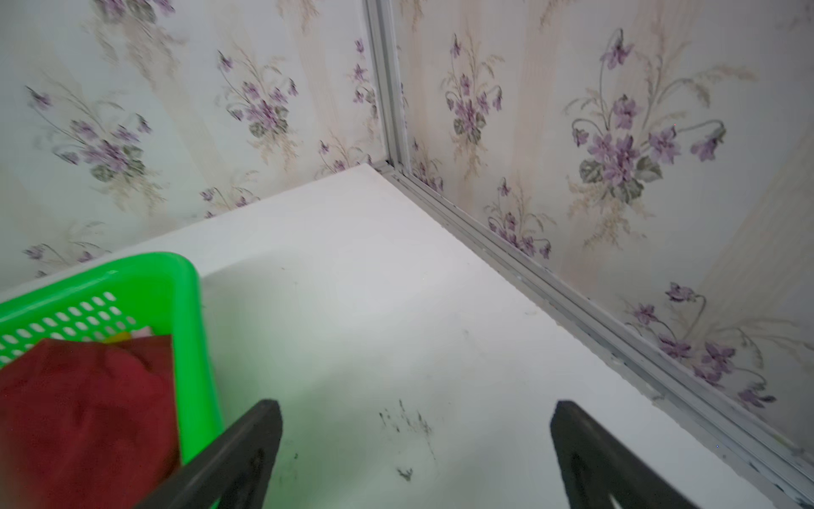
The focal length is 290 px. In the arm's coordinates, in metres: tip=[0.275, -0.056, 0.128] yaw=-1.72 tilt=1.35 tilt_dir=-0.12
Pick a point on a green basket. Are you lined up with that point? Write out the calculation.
Green basket: pixel (137, 292)
Where the gripper would land, going straight down: (433, 508)
Error right in the picture ≈ -0.268 m
Error up in the picture ≈ 0.143 m
Picture right, in the arm's axes = (cos(yaw), sin(yaw)) = (cos(-1.72), sin(-1.72)) = (-0.149, -0.989)
Picture up, in the arm's axes = (-sin(yaw), cos(yaw)) = (0.989, -0.149)
Move = error right · picture right + error up · picture up = -0.268 · (-0.149, -0.989) + 0.143 · (0.989, -0.149) = (0.181, 0.244) m
New position = tip + move = (0.275, -0.056) + (0.181, 0.244) = (0.456, 0.188) m
Length of the move = √(0.181² + 0.244²) = 0.304 m
Lined up (within 0.02 m)? 0.304 ≥ 0.02, so no
